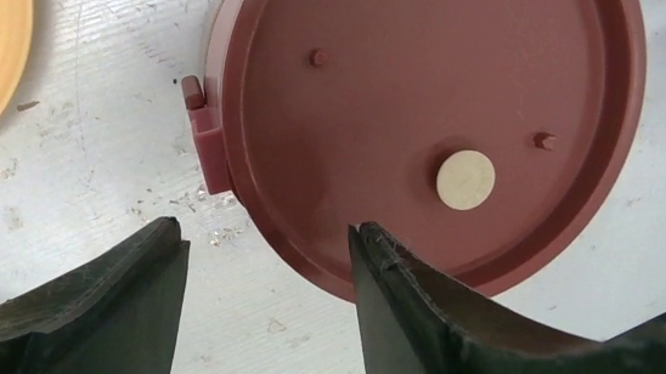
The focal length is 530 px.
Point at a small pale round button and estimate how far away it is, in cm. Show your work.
Location: (466, 176)
Edges: (436, 180), (494, 180)
Size in pixels = 494 − 436 = 58 px
Physical size ≈ 2.1 cm
Depth = focal length × physical size ÷ size in pixels = 530 × 2.1 ÷ 58 = 19.2 cm
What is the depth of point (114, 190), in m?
0.321
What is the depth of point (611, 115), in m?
0.185
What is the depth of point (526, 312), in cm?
41.7
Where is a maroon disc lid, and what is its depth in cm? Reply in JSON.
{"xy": [438, 35], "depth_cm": 16.9}
